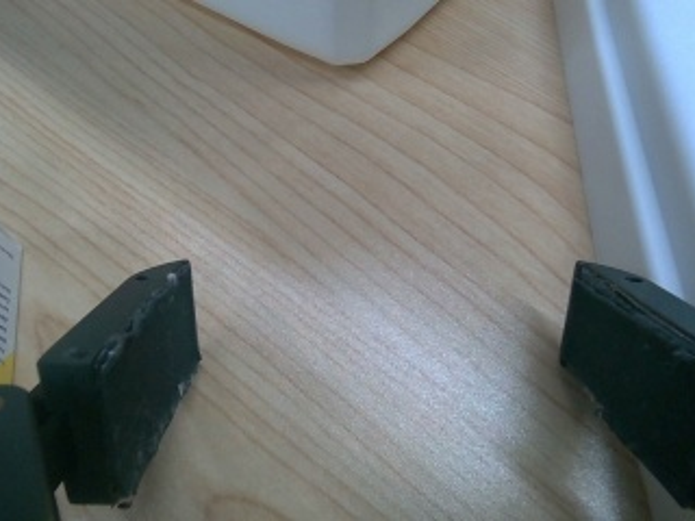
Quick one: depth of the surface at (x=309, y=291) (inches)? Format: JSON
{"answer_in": 4.4}
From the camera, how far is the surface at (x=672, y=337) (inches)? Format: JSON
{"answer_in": 2.5}
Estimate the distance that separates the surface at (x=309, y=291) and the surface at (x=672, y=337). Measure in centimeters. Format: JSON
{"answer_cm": 7.1}
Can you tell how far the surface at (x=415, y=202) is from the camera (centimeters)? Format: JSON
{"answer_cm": 12.3}
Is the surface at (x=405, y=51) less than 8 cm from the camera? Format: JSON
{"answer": false}
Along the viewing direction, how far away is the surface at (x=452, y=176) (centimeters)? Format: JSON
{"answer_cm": 12.7}
